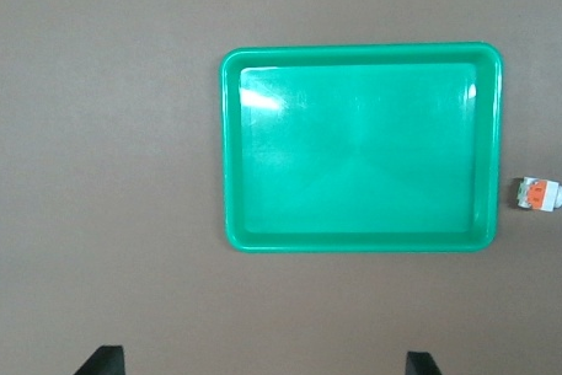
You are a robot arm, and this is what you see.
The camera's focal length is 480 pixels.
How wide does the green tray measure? 0.333 metres.
